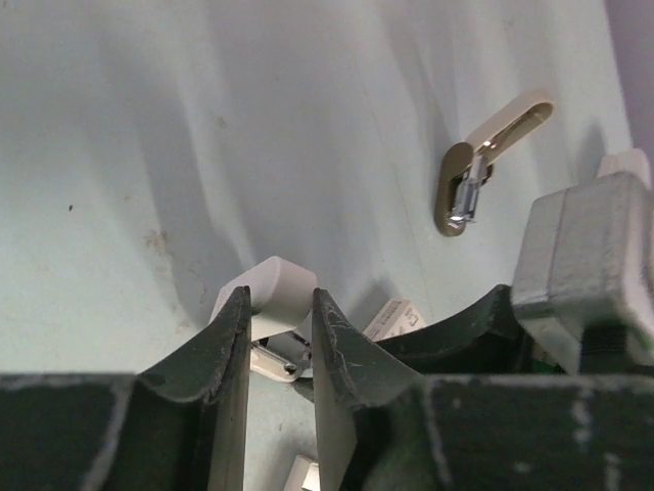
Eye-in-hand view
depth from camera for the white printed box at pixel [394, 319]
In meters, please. Relative to the camera, the white printed box at pixel [394, 319] sits at a depth of 0.265 m.
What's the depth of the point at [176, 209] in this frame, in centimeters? In this image, the depth of the point at [176, 209] is roughly 20.3 cm.
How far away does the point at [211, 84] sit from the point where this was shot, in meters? In this image, the depth of the point at [211, 84] is roughly 0.221 m.
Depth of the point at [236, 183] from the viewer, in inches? The z-distance from the camera to the point at [236, 183] is 8.9 in.
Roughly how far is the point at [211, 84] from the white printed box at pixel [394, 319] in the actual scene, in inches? A string stretched from the point at [211, 84] to the white printed box at pixel [394, 319] would measure 6.6 in.
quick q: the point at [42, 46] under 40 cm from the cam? yep
